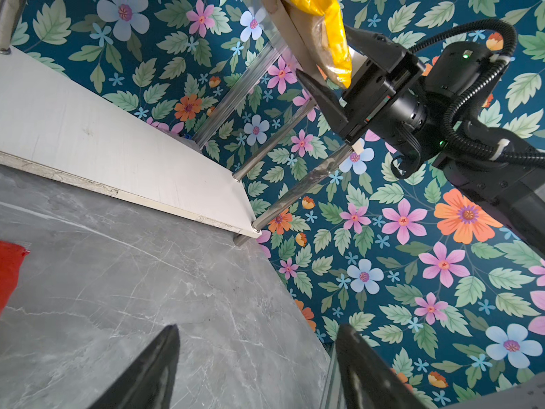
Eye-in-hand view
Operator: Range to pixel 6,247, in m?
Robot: 0.197
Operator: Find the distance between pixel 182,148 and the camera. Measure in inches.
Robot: 19.8
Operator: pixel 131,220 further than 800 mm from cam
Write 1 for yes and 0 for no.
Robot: 0
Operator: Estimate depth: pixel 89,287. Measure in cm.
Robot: 26.5
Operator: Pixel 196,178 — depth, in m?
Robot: 0.470
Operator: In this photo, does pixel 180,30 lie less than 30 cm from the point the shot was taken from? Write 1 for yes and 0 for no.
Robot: 0
